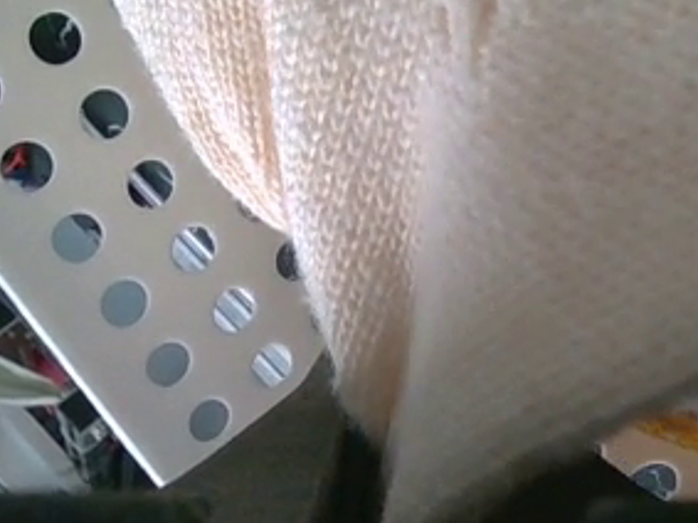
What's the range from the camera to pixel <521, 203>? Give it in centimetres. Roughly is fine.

7

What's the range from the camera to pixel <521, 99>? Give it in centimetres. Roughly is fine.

7

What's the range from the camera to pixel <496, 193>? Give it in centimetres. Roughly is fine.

7

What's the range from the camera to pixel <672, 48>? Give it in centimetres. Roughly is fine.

6

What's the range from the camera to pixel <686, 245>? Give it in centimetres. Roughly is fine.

6

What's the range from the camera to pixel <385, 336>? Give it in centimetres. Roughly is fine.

9

